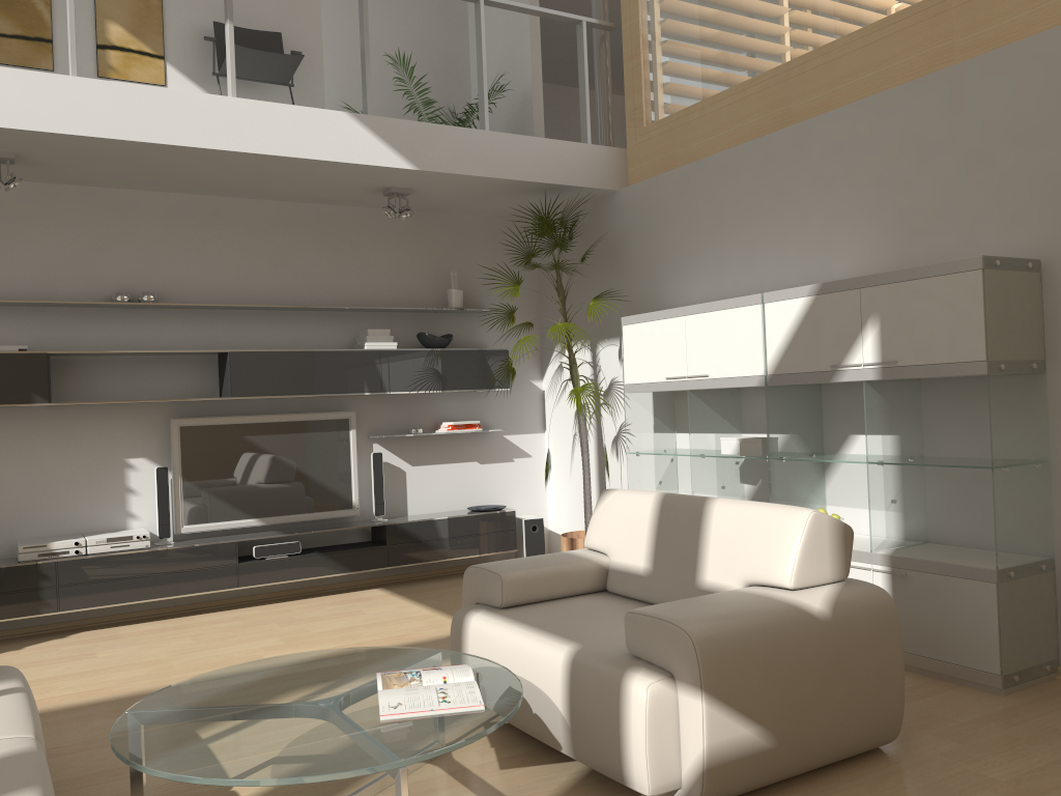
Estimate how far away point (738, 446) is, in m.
5.09
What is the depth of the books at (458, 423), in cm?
679.6
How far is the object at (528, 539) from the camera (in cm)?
701.9
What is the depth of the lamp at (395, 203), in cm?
612.2
